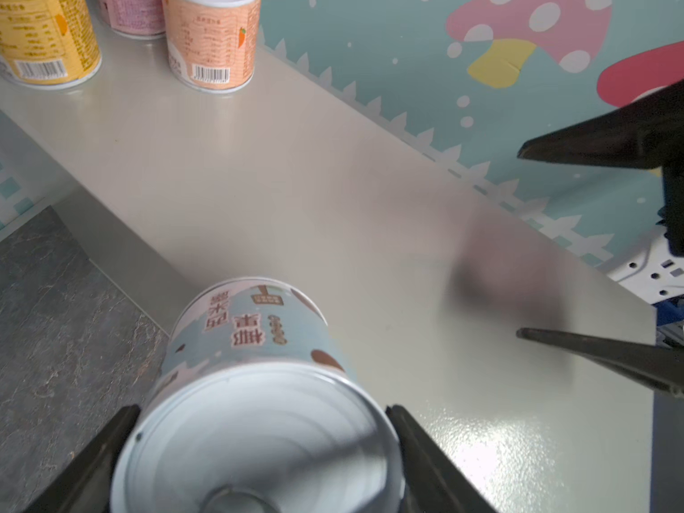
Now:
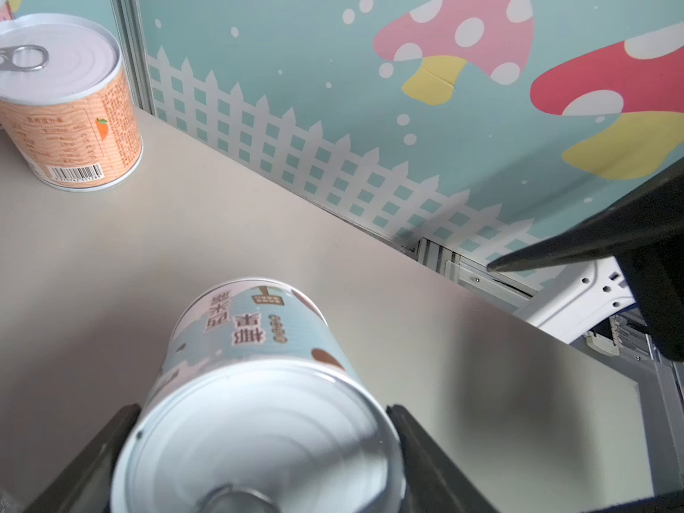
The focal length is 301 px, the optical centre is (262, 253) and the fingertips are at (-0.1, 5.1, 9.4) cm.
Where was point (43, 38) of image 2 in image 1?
out of view
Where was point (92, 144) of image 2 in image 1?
[231, 49]
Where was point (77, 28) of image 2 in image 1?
out of view
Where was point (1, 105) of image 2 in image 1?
[182, 5]
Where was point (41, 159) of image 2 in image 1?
[191, 57]
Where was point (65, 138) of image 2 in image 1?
[216, 39]
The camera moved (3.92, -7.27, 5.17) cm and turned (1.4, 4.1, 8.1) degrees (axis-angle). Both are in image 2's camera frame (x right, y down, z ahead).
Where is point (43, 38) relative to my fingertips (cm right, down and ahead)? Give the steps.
Same point in image 1: out of view, so can't triangulate
Depth: about 16.8 cm
Right of the camera: about -12.3 cm
Down from the camera: about -11.3 cm
Offset = (right, down, depth) - fingertips = (-12.3, -11.3, 16.8) - (-0.1, 5.1, 9.4) = (-12.2, -16.4, 7.4) cm
Between the fingers? no
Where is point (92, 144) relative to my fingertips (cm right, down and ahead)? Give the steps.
Same point in image 1: (231, 49)
Lens distortion: small
With the camera's turn undone = (231, 49) rotated by (-1.4, -4.1, -8.1) degrees = (182, 65)
Parallax in x = 182 - 92 = 90 px
Pixels from centre = 182 - 262 = -80 px
Depth = (focal length * move right - pixels from centre * move ahead) / parallax = (301 * 3.92 - (-80) * 5.17) / 90 = (1179.92 - (-413.6)) / 90 = 1593.52 / 90 = 17.7 cm
Right of the camera: about -10.0 cm
Down from the camera: about -6.0 cm
Offset = (right, down, depth) - fingertips = (-10.0, -6.0, 17.7) - (-0.1, 5.1, 9.4) = (-9.9, -11.1, 8.3) cm
Between the fingers? no
